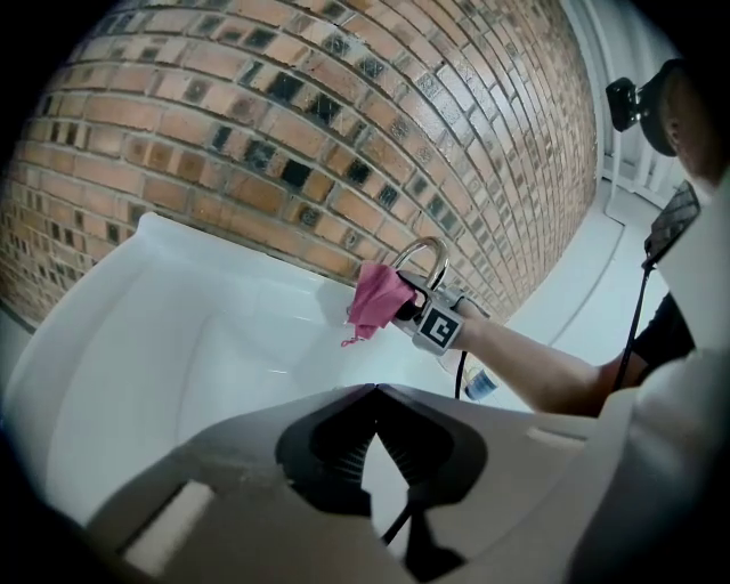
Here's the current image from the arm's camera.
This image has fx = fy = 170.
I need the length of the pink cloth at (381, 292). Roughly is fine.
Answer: 13 centimetres, roughly.
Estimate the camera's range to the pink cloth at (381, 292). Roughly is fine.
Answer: Somewhere near 31 centimetres.
